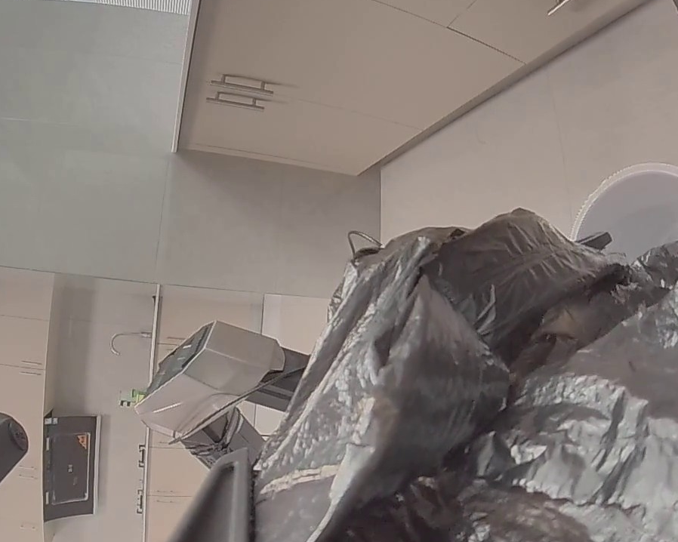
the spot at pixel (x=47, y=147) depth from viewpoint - 96.9 centimetres
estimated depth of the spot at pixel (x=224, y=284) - 120.5 centimetres
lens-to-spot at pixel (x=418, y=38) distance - 70.7 centimetres
